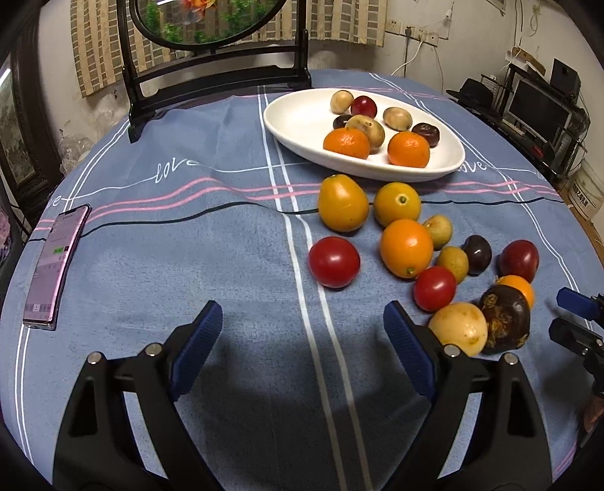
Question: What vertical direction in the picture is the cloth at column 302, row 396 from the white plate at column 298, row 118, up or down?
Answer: down

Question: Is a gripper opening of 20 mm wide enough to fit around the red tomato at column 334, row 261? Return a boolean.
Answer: false

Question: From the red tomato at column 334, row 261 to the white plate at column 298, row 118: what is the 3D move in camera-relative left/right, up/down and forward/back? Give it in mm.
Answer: left 23 mm, then up 178 mm, then forward 156 mm

